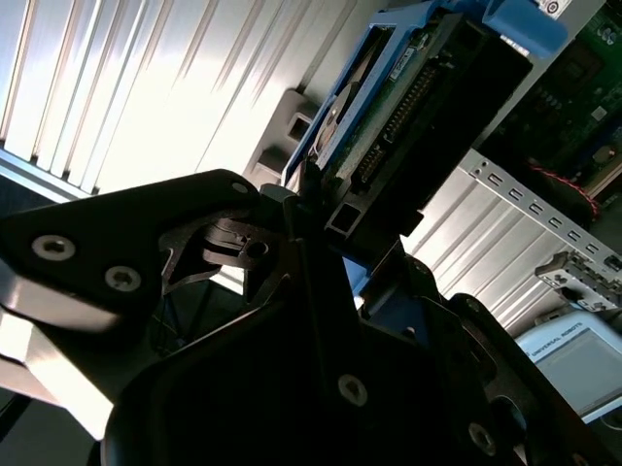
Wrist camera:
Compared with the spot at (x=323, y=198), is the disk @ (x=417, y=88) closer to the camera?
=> Yes.
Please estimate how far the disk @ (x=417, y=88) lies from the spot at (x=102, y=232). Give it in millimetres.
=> Approx. 87 mm.
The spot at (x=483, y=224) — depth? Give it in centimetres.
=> Approx. 49.8 cm.
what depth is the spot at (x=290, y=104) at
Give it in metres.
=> Approx. 0.426 m.
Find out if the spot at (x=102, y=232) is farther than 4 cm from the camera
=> Yes.
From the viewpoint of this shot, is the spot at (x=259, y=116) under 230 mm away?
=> No.
